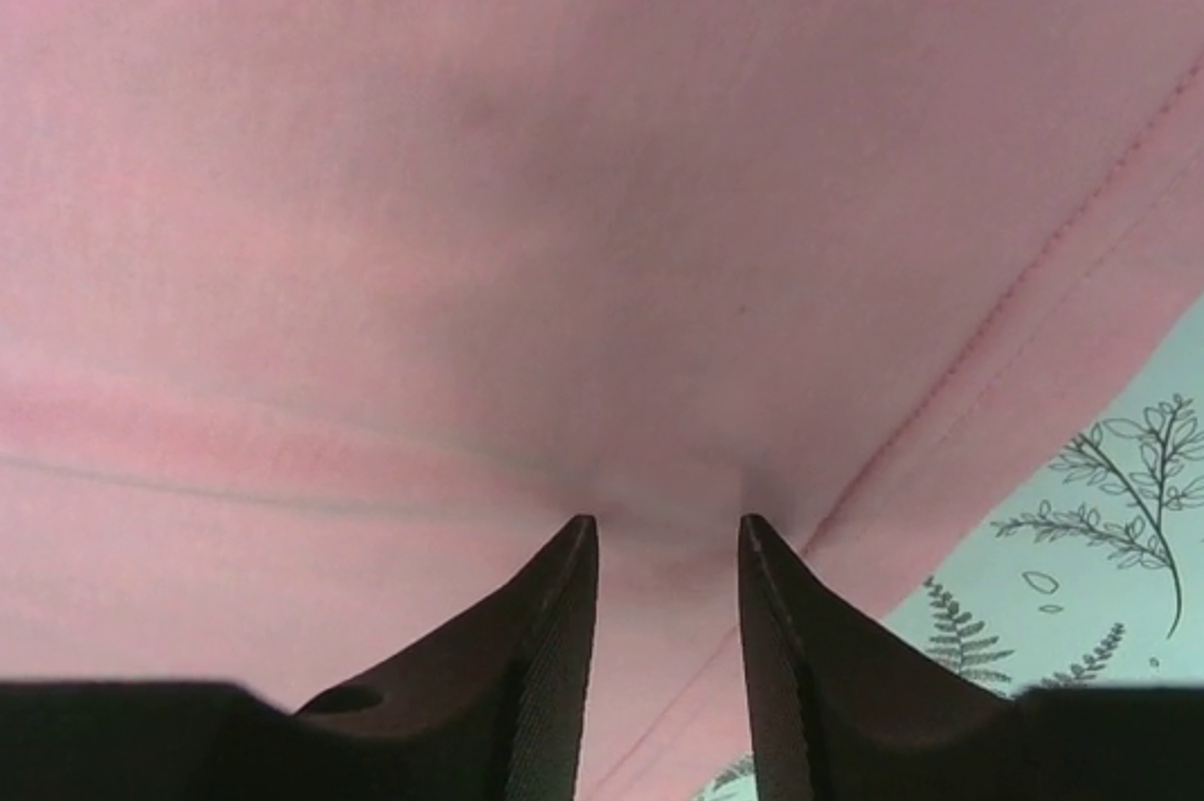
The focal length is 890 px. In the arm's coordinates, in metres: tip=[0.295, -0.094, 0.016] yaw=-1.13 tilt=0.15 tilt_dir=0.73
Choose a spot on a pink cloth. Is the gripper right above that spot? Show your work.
Pink cloth: pixel (415, 217)
Going straight down, the gripper lands at: (667, 510)
Offset right in the picture: about -0.032 m
Offset up in the picture: about 0.056 m
Picture right, in the arm's axes = (cos(yaw), sin(yaw)) = (cos(-1.13), sin(-1.13)) = (0.427, -0.904)
Picture up, in the arm's axes = (-sin(yaw), cos(yaw)) = (0.904, 0.427)
Move = offset right * picture right + offset up * picture up = -0.032 * (0.427, -0.904) + 0.056 * (0.904, 0.427) = (0.037, 0.053) m
New position = tip + move = (0.295, -0.094) + (0.037, 0.053) = (0.332, -0.041) m
Length of the move = sqrt(0.037^2 + 0.053^2) = 0.065 m
Lined up (within 0.02 m)? 0.065 >= 0.02, so no
